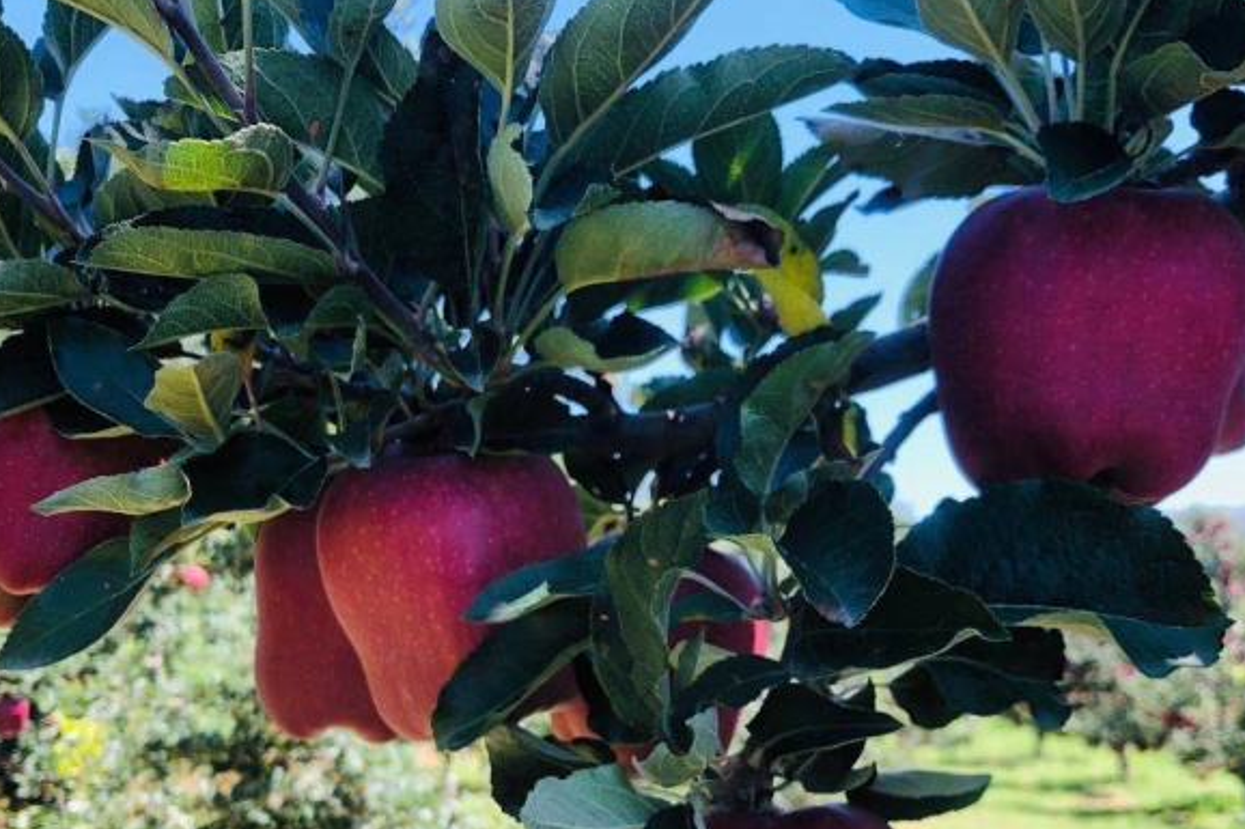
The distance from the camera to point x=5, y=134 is 54.1 cm.
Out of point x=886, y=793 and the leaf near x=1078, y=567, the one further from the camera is point x=886, y=793.
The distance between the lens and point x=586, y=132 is 54.8 cm.
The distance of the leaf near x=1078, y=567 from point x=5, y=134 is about 28.4 cm.
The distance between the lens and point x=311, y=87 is 55.5 cm.
